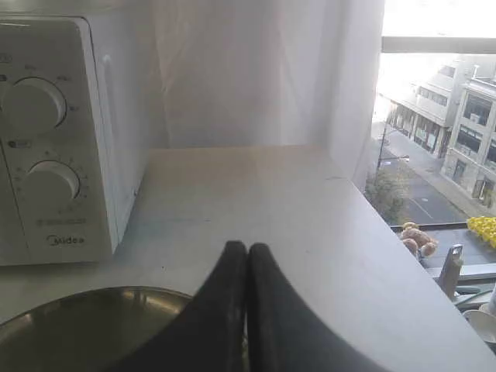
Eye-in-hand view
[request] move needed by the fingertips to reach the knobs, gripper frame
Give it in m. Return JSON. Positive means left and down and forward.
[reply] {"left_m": 0.180, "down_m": -0.009, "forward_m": 0.228}
